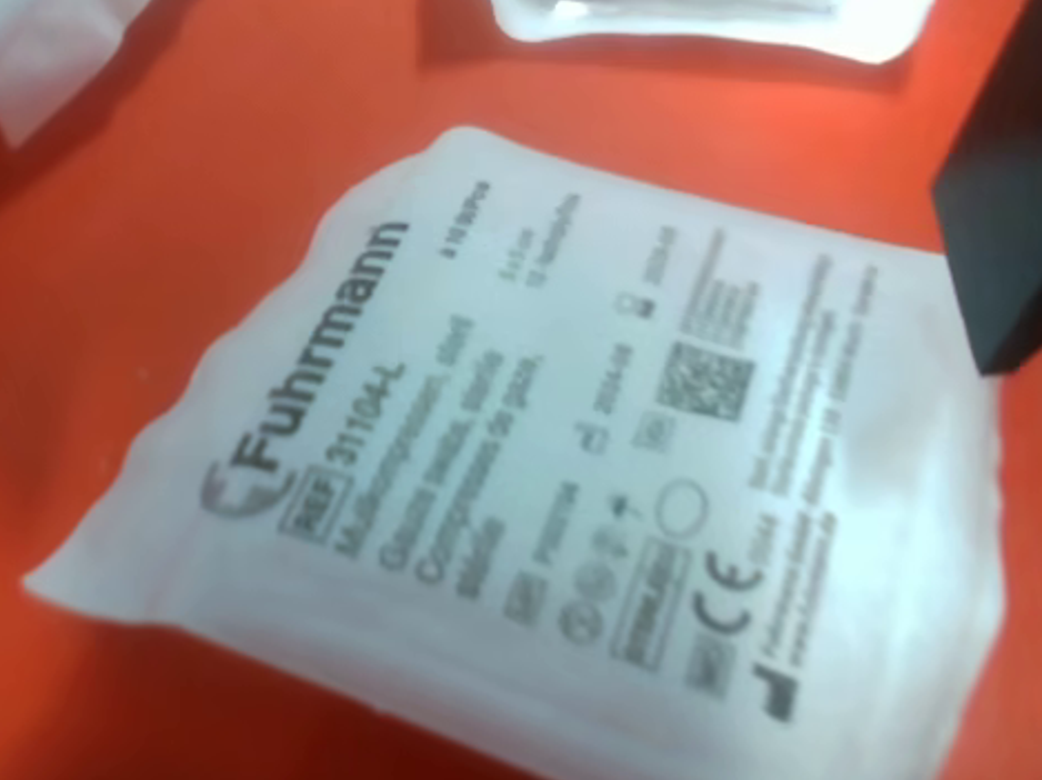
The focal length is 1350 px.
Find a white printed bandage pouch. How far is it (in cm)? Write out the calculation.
Position in the image: (589, 470)
Endpoints: (238, 328), (997, 624)
Size in pixels = sqrt((997 - 238)^2 + (624 - 328)^2) = 815 px
Physical size: about 8.3 cm
Depth = focal length * physical size / size in pixels = 1350 * 8.3 / 815 = 13.7 cm
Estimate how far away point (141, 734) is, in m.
0.14
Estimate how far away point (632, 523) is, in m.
0.12
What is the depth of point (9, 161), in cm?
19.6
